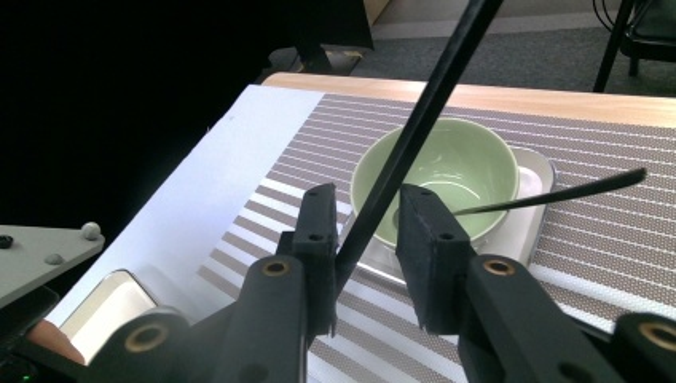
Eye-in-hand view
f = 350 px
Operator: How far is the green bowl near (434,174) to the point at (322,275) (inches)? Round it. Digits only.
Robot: 10
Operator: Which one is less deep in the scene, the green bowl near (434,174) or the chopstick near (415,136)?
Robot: chopstick
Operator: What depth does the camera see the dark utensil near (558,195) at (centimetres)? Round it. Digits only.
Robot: 19
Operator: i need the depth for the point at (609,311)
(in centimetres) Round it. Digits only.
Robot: 22
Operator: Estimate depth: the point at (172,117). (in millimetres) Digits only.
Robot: 1277
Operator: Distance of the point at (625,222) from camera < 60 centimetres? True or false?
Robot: true
